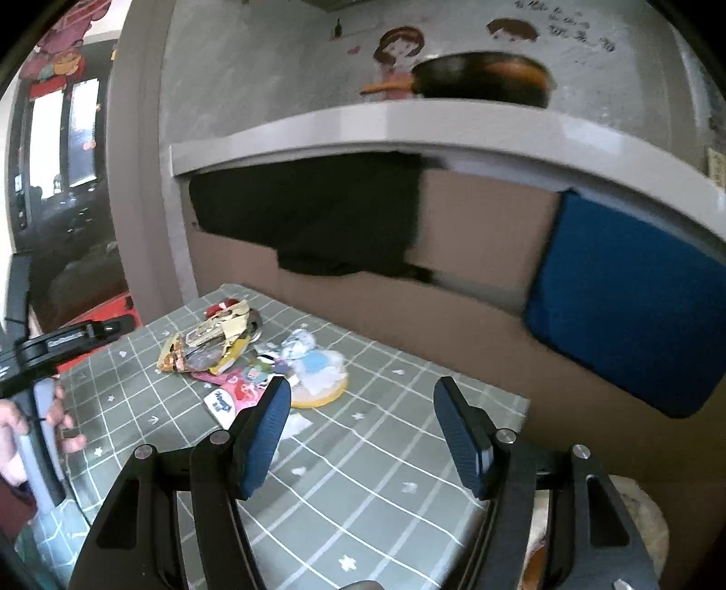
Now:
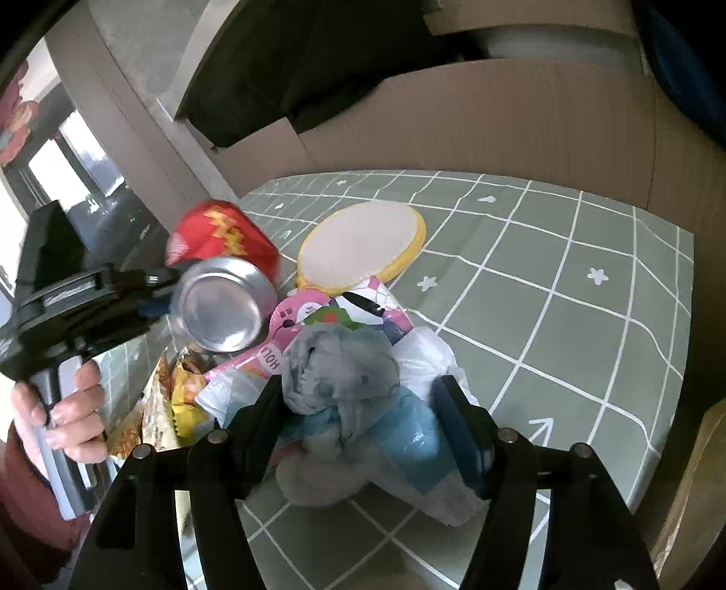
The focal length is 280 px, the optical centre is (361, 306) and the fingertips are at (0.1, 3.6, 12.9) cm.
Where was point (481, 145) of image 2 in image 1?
[407, 333]
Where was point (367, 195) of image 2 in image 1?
[322, 345]
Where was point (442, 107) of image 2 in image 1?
[389, 304]
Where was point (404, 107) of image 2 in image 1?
[365, 294]
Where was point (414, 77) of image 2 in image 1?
[380, 278]
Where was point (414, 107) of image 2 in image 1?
[371, 297]
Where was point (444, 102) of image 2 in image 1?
[391, 302]
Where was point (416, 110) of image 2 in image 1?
[372, 299]
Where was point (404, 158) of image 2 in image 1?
[352, 323]
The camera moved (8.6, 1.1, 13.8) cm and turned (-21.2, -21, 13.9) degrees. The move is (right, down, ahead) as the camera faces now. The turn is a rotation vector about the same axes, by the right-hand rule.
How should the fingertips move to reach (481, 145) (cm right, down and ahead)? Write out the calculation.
In image 1: (407, 333)
Lens distortion: too large to triangulate
Estimated depth ~ 20.4 cm
Right of the camera ~ 10.9 cm
Down from the camera ~ -14.5 cm
Offset = (right, down, depth) - fingertips = (10.9, -14.5, 20.4) - (0.1, 3.6, 12.9) = (10.8, -18.1, 7.5) cm
Between the fingers? no
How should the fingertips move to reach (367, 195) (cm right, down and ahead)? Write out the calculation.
In image 1: (322, 345)
Lens distortion: small
Without the rotation = (322, 345) rotated by (21.2, 21, -13.9) degrees = (424, 235)
Parallax in x = 424 - 367 = 57 px
Pixels from centre = 424 - 361 = 63 px
Depth = (focal length * move right - pixels from centre * move ahead) / parallax = (280 * 8.6 - 63 * 13.8) / 57 = (2408 - 869.4) / 57 = 1538.6 / 57 = 27.0 cm
Right of the camera ~ 0.7 cm
Down from the camera ~ -11.3 cm
Offset = (right, down, depth) - fingertips = (0.7, -11.3, 27.0) - (0.1, 3.6, 12.9) = (0.6, -14.9, 14.1) cm
Between the fingers? no
